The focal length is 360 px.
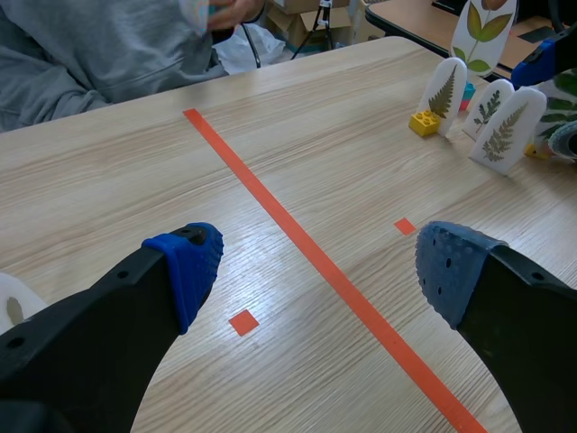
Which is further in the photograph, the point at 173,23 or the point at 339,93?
the point at 173,23

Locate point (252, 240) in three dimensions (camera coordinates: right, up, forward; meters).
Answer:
(-0.042, -0.017, 0.382)

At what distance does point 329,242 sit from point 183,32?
0.522 metres

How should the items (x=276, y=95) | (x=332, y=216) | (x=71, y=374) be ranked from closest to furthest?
1. (x=71, y=374)
2. (x=332, y=216)
3. (x=276, y=95)

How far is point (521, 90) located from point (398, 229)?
0.778 ft

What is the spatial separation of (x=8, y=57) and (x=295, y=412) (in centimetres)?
75.1

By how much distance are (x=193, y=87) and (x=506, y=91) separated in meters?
0.463

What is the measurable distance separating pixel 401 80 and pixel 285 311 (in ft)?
1.680

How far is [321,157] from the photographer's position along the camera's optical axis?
0.483 metres

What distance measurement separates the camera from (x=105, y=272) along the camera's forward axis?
13.39 inches

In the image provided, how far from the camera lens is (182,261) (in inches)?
3.98

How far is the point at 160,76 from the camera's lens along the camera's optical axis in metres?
0.665

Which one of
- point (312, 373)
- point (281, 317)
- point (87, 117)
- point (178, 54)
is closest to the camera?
point (312, 373)

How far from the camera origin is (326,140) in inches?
20.10

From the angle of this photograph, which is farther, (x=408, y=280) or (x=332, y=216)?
(x=332, y=216)

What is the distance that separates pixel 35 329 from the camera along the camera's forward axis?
6.6 centimetres

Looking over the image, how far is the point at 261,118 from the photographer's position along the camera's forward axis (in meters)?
0.528

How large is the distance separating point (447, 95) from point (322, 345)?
402 mm

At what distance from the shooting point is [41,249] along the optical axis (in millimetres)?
350

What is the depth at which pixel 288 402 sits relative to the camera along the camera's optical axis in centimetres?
28.1

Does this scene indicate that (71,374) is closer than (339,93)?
Yes

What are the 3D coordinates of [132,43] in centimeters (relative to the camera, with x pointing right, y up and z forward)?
(-29.2, 33.0, 64.0)

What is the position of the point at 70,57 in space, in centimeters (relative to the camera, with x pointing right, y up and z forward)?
(-39.5, 29.9, 62.5)
